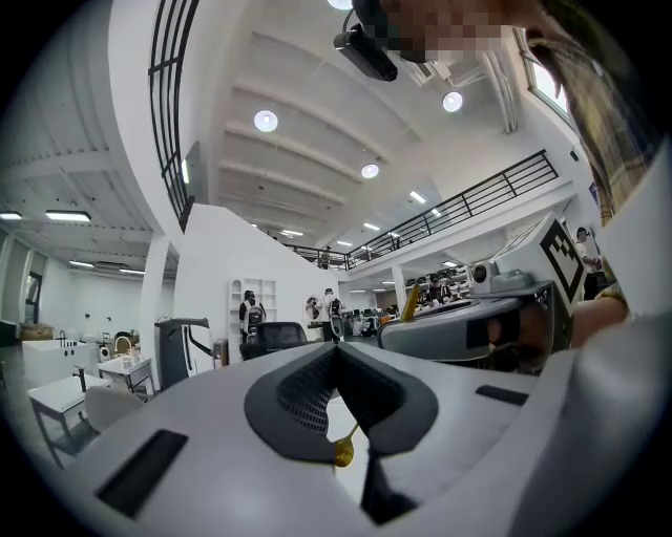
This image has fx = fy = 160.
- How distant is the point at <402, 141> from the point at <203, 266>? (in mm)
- 6275 mm or so.
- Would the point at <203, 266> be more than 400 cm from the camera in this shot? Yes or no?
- No
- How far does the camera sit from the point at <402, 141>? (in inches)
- 155.2 in from the camera.
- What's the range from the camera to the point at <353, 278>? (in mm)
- Roughly 5738 mm from the viewpoint.
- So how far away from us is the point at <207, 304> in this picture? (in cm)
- Roughly 240.3 cm from the viewpoint.
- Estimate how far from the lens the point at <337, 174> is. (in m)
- Approximately 5.233 m.
